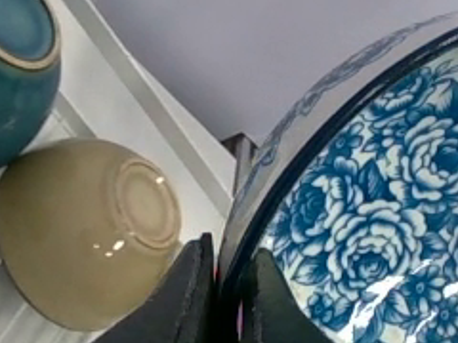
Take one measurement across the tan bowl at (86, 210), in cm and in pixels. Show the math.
Real size ≈ 9.7 cm
Opposite edges: (8, 270), (170, 189)
Size in the image = √((170 − 8)² + (270 − 189)²) = 181 px
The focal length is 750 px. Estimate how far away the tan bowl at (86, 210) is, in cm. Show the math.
Distance = focal length × real size / size in the image = 750 × 9.7 / 181 = 40.2 cm
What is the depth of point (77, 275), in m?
0.383
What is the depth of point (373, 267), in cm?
18.1
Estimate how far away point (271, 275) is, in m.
0.123
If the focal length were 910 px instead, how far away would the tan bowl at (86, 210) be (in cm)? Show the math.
Distance = focal length × real size / size in the image = 910 × 9.7 / 181 = 48.8 cm
